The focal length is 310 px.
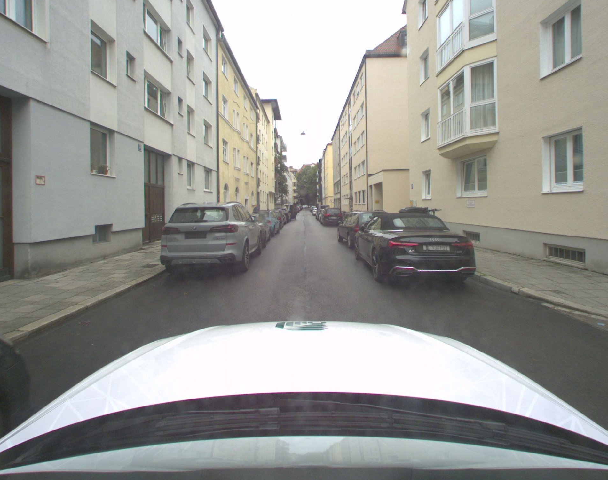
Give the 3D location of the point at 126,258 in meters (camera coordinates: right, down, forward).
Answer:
(-5.35, 0.52, 9.29)

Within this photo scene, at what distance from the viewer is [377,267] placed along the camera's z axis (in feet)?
19.2

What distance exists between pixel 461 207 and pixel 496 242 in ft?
7.58

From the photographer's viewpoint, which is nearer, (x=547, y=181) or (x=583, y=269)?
(x=583, y=269)

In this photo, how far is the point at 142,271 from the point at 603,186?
10.1m

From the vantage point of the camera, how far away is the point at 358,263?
340 inches

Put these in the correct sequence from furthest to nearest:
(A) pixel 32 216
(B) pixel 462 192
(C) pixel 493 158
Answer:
(B) pixel 462 192
(C) pixel 493 158
(A) pixel 32 216

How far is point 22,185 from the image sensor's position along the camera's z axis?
6357 millimetres

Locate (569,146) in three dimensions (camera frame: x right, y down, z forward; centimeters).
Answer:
(602, -212, 701)

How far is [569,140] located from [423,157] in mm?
8052

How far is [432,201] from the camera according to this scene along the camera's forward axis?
46.3ft

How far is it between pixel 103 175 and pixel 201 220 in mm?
3586

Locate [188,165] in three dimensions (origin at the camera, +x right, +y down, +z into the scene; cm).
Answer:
(-617, -396, 1604)

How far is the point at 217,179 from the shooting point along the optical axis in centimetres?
2027

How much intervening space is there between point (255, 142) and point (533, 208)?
3238 cm

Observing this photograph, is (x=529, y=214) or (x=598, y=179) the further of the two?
(x=529, y=214)

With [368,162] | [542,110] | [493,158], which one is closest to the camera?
[542,110]

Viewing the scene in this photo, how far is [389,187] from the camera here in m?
22.2

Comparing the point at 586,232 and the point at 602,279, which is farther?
the point at 586,232

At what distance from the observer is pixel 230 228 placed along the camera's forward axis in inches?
279

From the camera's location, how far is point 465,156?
11.1 meters

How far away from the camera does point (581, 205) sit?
6.67 meters

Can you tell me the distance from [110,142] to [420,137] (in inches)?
523
